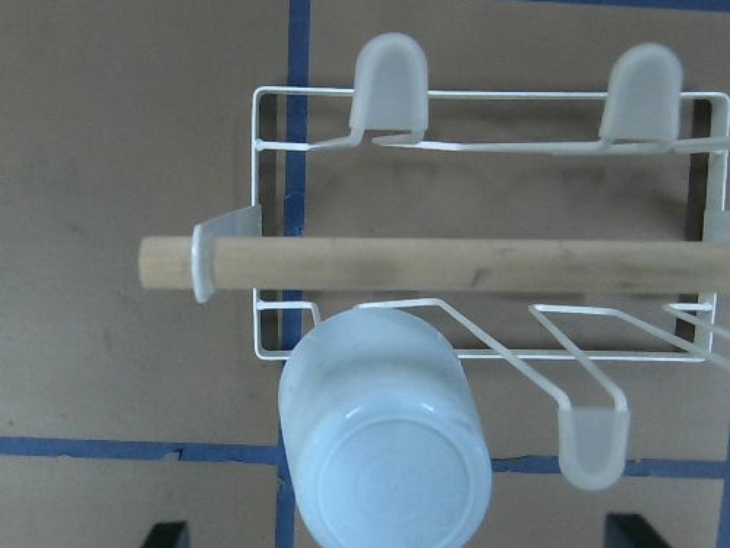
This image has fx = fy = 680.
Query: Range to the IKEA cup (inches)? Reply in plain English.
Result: It's 7.5 inches away.
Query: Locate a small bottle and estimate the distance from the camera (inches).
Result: I don't see any small bottle in this image.
